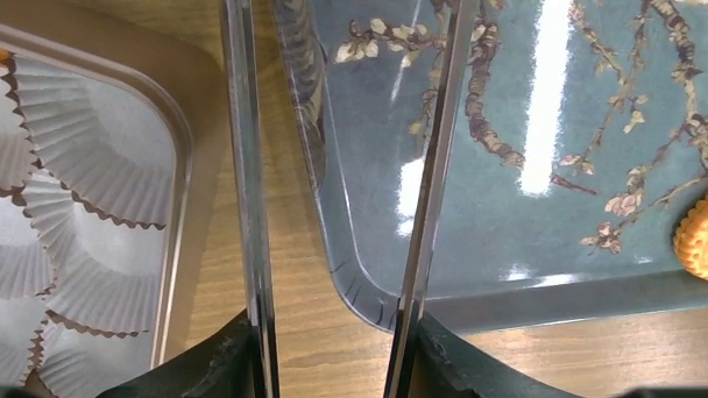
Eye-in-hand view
Coming at the orange cookie located at (x=691, y=236) from the side nearest the gripper: is that from the left or right in the image? -> Left.
Viewed in portrait after a clockwise quarter-turn, does the orange cookie located at (x=691, y=236) lie toward the top or bottom? -> Bottom.
